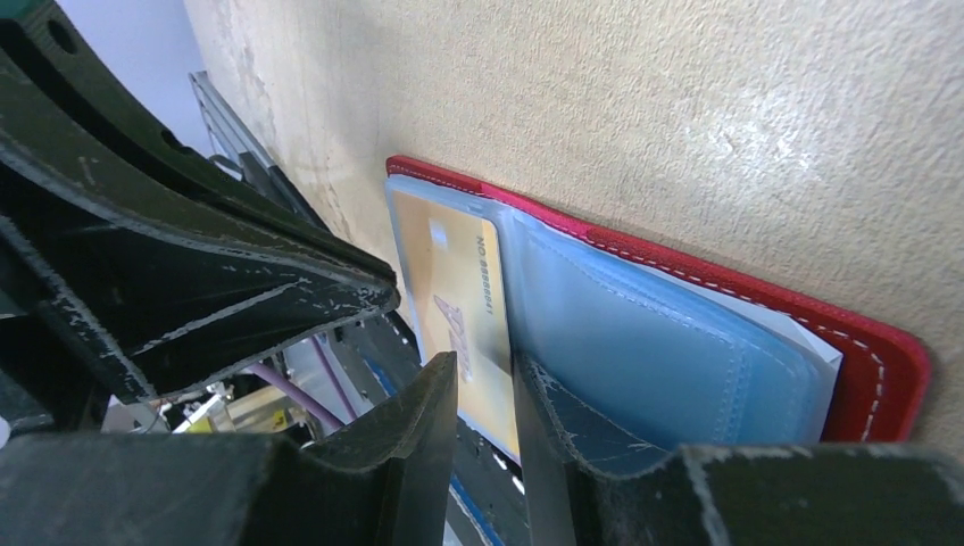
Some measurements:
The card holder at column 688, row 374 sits 0.071 m from the gripper's fingertips.
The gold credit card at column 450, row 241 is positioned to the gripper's left.
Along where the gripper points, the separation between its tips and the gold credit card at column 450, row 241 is 0.027 m.
